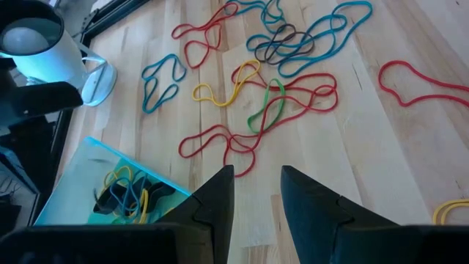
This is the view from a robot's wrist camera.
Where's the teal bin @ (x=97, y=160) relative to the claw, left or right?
Going by the photo, left.
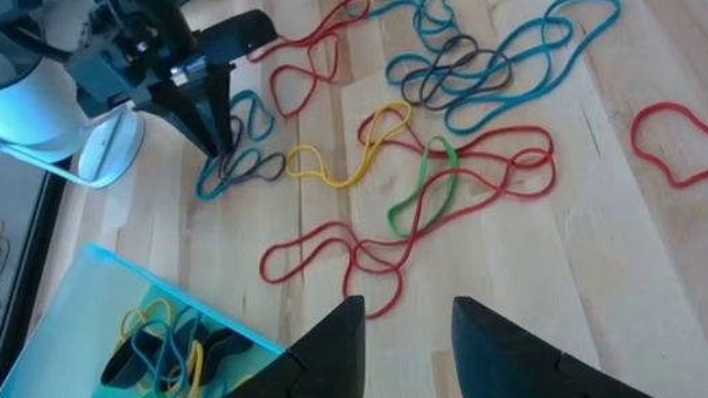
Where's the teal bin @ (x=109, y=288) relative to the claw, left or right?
Going by the photo, left.
